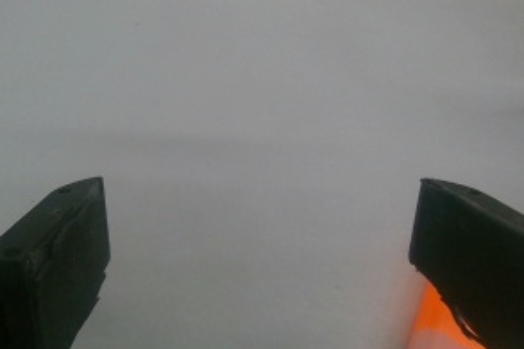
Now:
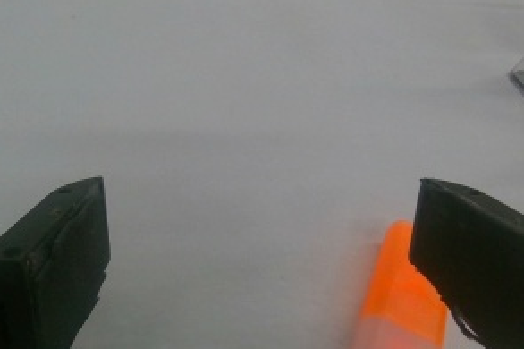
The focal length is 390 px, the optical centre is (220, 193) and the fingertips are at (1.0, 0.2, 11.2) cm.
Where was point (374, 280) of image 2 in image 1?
[426, 294]
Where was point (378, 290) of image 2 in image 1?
[430, 305]
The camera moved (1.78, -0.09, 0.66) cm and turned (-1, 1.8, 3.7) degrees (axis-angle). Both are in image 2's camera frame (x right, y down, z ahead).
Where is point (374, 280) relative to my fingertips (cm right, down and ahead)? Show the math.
Match in image 1: (426, 294)
Lens distortion: small
With the camera's turn undone = (426, 294) rotated by (1, -1.8, -3.7) degrees = (416, 272)
Disparity in x = 416 − 374 = 42 px
Pixels from centre = 416 − 220 = 196 px
Depth = (focal length × move right − pixels from centre × move ahead) / disparity = (390 × 1.78 − 196 × 0.66) / 42 = (694.2 − 129.36) / 42 = 564.84 / 42 = 13.4 cm
Right of the camera = (x − centre x) × depth / focal length = (374 − 220) × 13.4 / 390 = 5.3 cm
Down from the camera = (y − centre y) × depth / focal length = (280 − 193) × 13.4 / 390 = 3.0 cm
From the fingertips = (right, down, depth) − fingertips = (5.3, 3.0, 13.4) − (1.0, 0.2, 11.2) = (4.3, 2.8, 2.2) cm
Would closing now pinch that exact spot? no
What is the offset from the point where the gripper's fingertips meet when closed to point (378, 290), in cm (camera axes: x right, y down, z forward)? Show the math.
Match in image 1: (430, 305)
Lens distortion: small
With the camera's turn undone = (430, 305) rotated by (1, -1.8, -3.7) degrees = (420, 283)
Disparity in x = 420 − 378 = 42 px
Pixels from centre = 420 − 220 = 200 px
Depth = (focal length × move right − pixels from centre × move ahead) / disparity = (390 × 1.78 − 200 × 0.66) / 42 = (694.2 − 132) / 42 = 562.2 / 42 = 13.4 cm
Right of the camera = (x − centre x) × depth / focal length = (378 − 220) × 13.4 / 390 = 5.4 cm
Down from the camera = (y − centre y) × depth / focal length = (290 − 193) × 13.4 / 390 = 3.3 cm
From the fingertips = (right, down, depth) − fingertips = (5.4, 3.3, 13.4) − (1.0, 0.2, 11.2) = (4.4, 3.1, 2.2) cm
Would closing now pinch that exact spot? no
